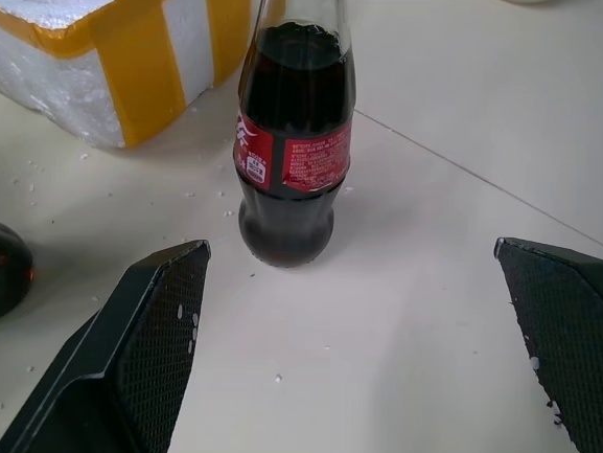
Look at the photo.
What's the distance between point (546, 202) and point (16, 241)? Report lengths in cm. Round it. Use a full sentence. From point (546, 202) to point (16, 241) it is 37 cm.
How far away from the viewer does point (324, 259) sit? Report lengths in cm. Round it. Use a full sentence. The distance between the camera and point (324, 259) comes out to 27 cm.
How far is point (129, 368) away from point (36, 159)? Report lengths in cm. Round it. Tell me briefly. Straight-line distance, point (129, 368) to point (36, 159): 29 cm.
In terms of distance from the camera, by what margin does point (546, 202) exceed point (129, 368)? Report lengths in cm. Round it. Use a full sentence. The range offset of point (546, 202) beyond point (129, 368) is 26 cm.
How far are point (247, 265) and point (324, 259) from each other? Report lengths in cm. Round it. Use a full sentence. The segment joining point (247, 265) and point (324, 259) has a length of 5 cm.
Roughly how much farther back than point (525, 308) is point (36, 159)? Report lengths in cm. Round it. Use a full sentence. Measured from the camera, point (36, 159) sits behind point (525, 308) by 20 cm.
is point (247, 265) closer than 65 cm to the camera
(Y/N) Y
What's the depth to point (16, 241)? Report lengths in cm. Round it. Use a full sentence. Seen from the camera, point (16, 241) lies at a depth of 24 cm.
